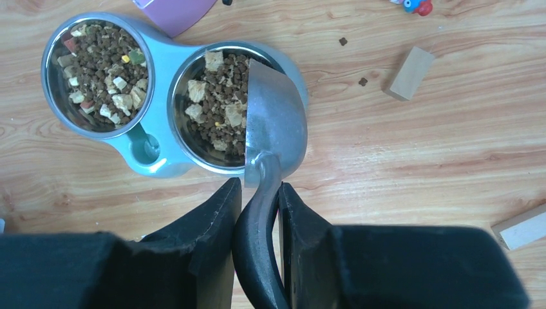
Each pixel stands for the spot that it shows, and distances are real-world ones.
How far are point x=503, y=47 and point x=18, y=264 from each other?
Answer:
40.0 cm
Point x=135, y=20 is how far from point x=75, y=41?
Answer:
6.8 cm
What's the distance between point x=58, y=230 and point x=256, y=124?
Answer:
38.8 cm
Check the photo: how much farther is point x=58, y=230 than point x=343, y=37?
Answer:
7.4 cm
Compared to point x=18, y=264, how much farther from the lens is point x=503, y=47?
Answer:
25.9 cm
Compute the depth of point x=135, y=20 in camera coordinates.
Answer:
30.0 cm
